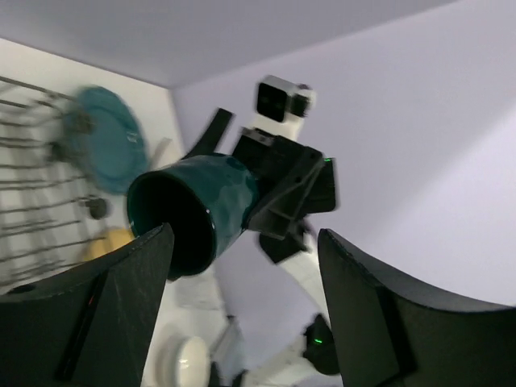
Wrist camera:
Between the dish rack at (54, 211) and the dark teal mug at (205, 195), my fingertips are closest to the dark teal mug.
